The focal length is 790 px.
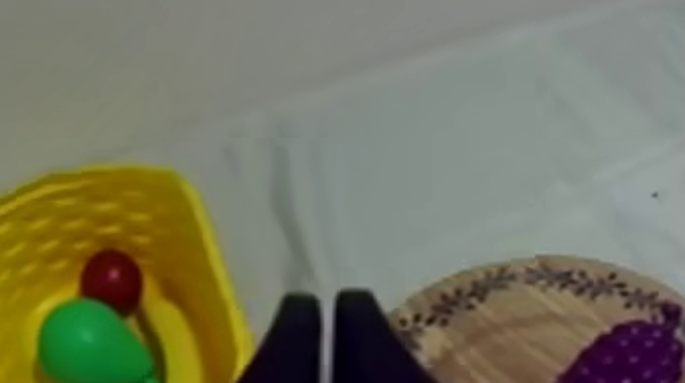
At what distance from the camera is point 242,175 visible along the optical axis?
708 millimetres

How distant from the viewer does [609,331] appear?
0.56 meters

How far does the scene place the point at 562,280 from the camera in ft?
1.96

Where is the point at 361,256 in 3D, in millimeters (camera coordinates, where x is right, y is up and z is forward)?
(16, -53, 638)

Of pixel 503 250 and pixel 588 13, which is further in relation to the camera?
pixel 588 13

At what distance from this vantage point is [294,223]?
0.67m

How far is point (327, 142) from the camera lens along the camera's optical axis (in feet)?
2.39

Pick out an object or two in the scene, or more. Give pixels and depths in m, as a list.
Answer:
- pear (94, 351): 0.515 m
- small red fruit (110, 280): 0.569 m
- grapes (611, 381): 0.520 m

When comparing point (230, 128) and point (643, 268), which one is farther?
point (230, 128)

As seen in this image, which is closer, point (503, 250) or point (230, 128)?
point (503, 250)

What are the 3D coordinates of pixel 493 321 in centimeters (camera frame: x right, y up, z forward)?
(11.4, -9.8, 58.1)

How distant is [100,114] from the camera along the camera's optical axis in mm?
672

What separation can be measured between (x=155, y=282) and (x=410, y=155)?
25.6cm

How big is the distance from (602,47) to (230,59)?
0.39 m

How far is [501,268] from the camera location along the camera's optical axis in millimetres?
612

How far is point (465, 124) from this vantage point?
727 mm

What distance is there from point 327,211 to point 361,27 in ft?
0.60
